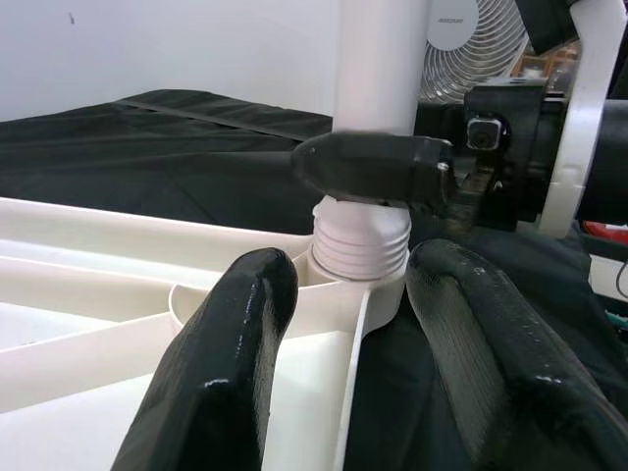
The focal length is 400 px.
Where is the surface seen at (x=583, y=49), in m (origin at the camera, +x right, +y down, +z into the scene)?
(0.082, -0.058, 0.118)

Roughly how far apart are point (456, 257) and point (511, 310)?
0.020 metres

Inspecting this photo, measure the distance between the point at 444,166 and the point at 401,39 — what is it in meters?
0.051

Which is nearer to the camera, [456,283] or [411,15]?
[456,283]

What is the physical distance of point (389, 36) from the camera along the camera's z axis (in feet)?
0.449

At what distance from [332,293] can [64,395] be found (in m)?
0.124

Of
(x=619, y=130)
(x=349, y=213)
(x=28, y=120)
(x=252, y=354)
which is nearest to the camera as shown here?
(x=252, y=354)

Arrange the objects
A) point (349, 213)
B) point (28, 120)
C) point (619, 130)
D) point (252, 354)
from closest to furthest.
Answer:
1. point (252, 354)
2. point (619, 130)
3. point (349, 213)
4. point (28, 120)

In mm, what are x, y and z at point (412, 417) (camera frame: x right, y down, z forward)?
(41, 76, 165)

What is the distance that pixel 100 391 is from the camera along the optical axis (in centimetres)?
16.7

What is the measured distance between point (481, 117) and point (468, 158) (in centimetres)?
1.4

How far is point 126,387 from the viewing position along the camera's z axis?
6.83 inches

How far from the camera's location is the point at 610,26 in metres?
0.114

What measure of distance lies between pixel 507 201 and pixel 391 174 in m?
0.045

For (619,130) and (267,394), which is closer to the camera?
(267,394)

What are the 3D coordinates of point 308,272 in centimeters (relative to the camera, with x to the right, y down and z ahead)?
(-0.4, 1.8, 20.8)

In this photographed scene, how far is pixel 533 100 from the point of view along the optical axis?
12.6cm

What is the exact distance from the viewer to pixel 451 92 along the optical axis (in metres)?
0.568

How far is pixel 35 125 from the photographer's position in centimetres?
47.4

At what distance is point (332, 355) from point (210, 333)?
5.24 inches

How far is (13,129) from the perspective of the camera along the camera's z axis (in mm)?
457

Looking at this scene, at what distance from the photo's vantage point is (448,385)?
0.252 feet
